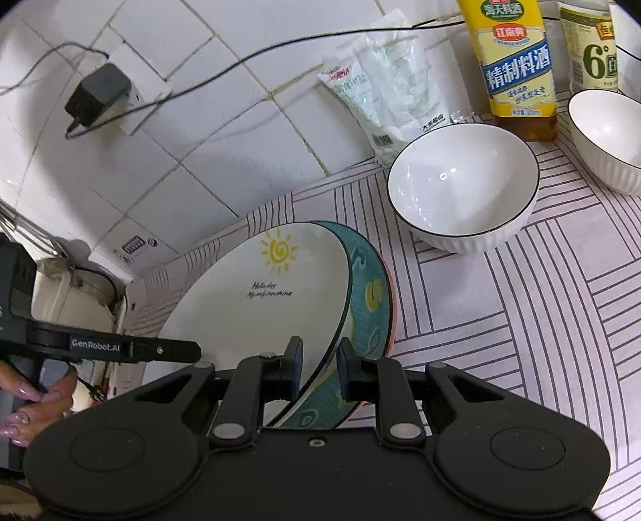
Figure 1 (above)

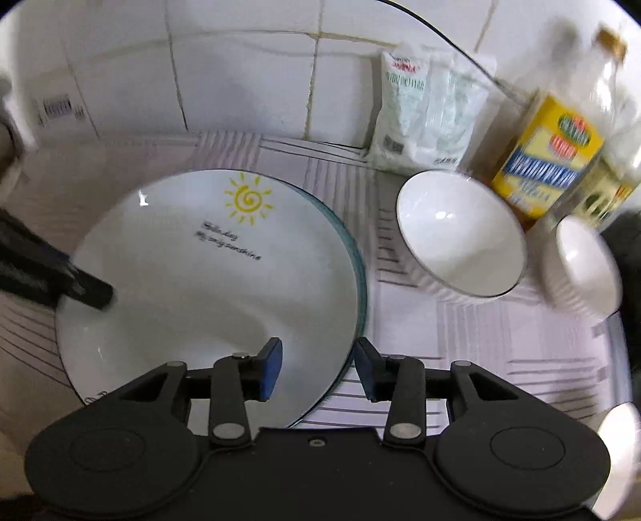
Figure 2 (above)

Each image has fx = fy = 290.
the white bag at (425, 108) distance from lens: 8.7 inches
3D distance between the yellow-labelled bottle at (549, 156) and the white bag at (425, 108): 5.2 inches
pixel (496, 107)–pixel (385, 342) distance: 11.1 inches
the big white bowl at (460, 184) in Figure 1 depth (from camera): 8.8 inches
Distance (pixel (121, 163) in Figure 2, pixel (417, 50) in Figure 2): 12.9 inches
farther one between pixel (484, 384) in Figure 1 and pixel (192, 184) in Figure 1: pixel (192, 184) in Figure 1
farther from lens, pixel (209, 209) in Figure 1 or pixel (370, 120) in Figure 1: pixel (209, 209) in Figure 1
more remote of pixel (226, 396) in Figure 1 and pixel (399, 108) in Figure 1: pixel (399, 108) in Figure 1
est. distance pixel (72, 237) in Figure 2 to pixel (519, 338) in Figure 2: 17.2 inches
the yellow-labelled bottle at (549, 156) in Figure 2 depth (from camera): 7.9 inches
